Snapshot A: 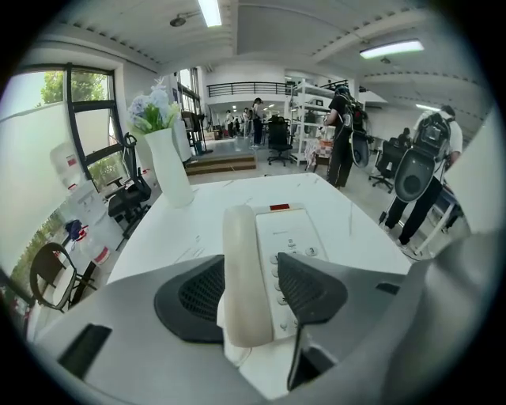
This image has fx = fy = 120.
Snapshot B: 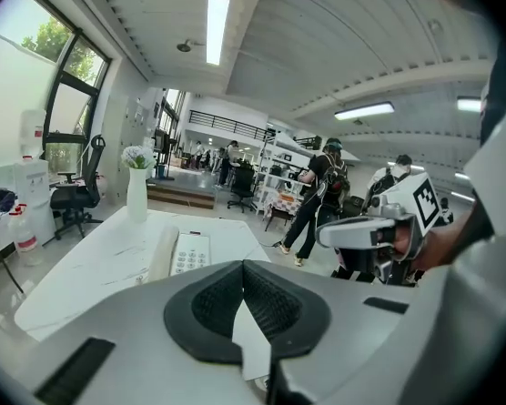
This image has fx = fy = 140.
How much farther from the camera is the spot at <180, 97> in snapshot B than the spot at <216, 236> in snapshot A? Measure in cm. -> 414
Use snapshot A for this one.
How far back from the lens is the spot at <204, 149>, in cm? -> 363
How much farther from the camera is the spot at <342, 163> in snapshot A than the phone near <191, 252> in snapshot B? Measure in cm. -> 114
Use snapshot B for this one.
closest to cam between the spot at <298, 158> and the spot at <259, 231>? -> spot at <259, 231>
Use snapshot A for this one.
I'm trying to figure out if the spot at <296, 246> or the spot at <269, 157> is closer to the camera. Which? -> spot at <296, 246>
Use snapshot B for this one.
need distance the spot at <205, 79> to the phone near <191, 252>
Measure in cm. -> 376
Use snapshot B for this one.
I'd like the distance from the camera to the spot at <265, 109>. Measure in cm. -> 323
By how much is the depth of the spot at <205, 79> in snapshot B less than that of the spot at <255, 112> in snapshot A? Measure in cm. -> 91
